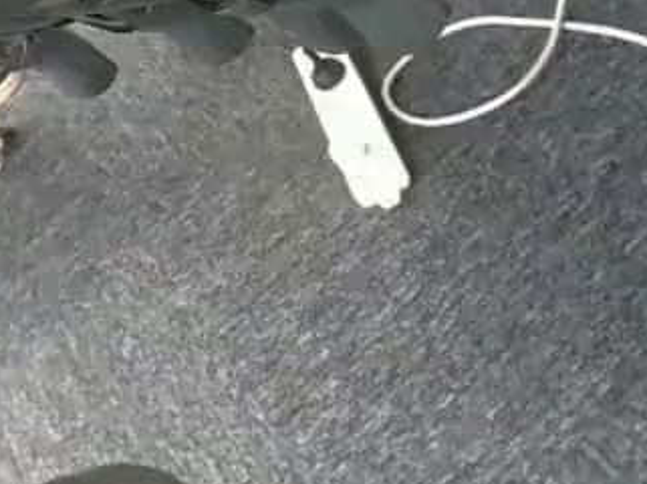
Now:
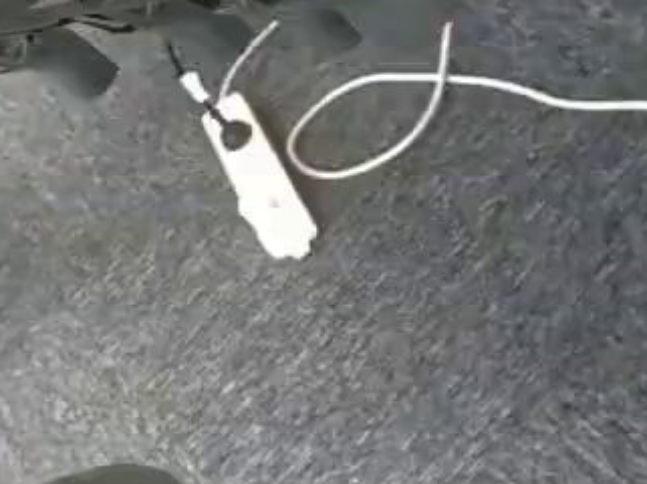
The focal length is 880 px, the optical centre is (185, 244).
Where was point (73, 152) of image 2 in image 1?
[154, 82]
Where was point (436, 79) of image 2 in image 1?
[550, 25]
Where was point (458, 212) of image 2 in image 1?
[566, 171]
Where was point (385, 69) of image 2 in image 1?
[494, 12]
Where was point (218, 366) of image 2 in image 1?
[295, 314]
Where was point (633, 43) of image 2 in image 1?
out of view
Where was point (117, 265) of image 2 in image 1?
[195, 202]
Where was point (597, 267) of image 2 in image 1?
out of view
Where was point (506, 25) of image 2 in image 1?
out of view
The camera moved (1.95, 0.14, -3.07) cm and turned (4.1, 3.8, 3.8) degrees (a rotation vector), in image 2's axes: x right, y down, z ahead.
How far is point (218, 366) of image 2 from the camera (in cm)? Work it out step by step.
Match in image 1: (295, 314)
Lens distortion: small
Corrected for the turn = (295, 314) rotated by (-4.1, -3.8, -3.8) degrees = (243, 372)
Parallax in x = 243 − 218 = 25 px
Pixels from centre = 243 − 185 = 58 px
Depth = (focal length × move right − pixels from centre × move ahead) ÷ parallax = (880 × 1.95 − 58 × (-3.07)) ÷ 25 = (1716 − (-178.06)) ÷ 25 = 1894.06 ÷ 25 = 75.8 cm
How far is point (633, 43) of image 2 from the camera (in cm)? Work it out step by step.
Match in image 1: out of view, so can't triangulate
Depth by eye ≈ 74.3 cm
